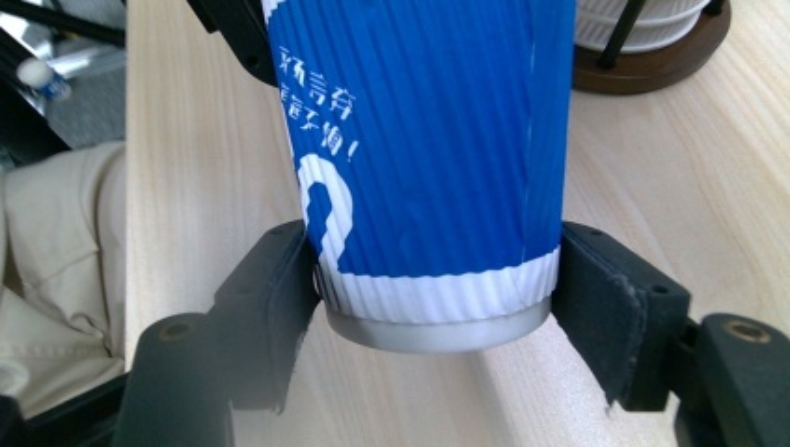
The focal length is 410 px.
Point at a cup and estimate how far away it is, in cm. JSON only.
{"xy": [423, 82], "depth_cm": 6.0}
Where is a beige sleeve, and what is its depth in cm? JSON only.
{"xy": [62, 311], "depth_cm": 25.2}
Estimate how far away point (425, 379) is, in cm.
15.8
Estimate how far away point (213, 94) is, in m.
0.227
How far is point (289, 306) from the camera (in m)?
0.076
